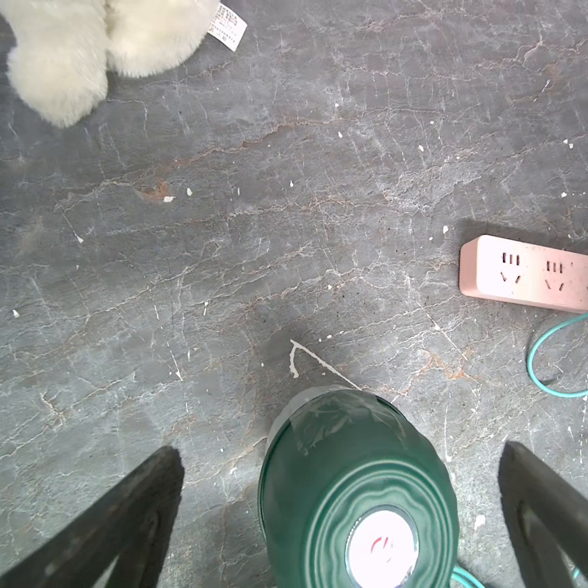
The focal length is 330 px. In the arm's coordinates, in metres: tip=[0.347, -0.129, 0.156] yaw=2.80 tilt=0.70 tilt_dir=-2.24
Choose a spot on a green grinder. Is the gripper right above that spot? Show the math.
Green grinder: at (355, 483)
Spot straight below the gripper: (310, 427)
Gap right in the picture ≈ 0.013 m
Gap up in the picture ≈ -0.015 m
Picture right, in the arm's axes = (cos(yaw), sin(yaw)) = (cos(2.80), sin(2.80)) = (-0.942, 0.335)
Picture up, in the arm's axes = (-sin(yaw), cos(yaw)) = (-0.335, -0.942)
Move = gap right × picture right + gap up × picture up = 0.013 × (-0.942, 0.335) + (-0.015) × (-0.335, -0.942) = (-0.007, 0.018) m
New position = tip + move = (0.347, -0.129) + (-0.007, 0.018) = (0.340, -0.111) m
Distance to move = √((-0.007)² + 0.018²) = 0.019 m
Lined up (within 0.02 m)? 0.019 < 0.02, so yes
